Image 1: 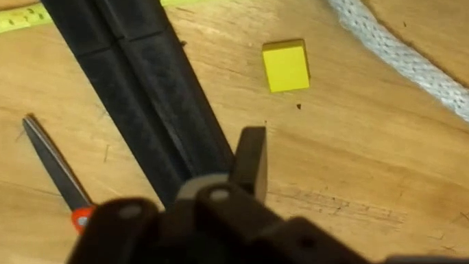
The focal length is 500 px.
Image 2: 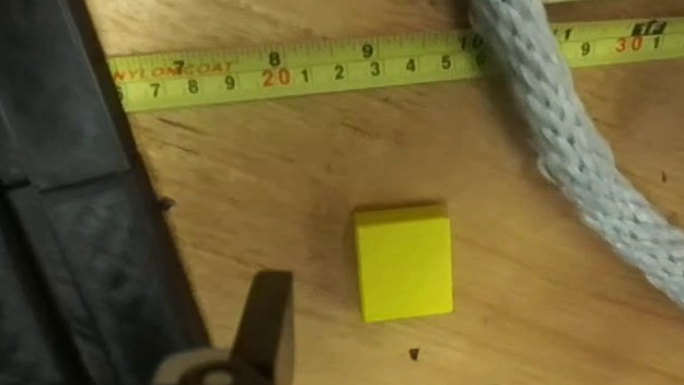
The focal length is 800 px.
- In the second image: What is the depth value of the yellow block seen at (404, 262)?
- 231 millimetres
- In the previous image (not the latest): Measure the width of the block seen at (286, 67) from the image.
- 30 millimetres
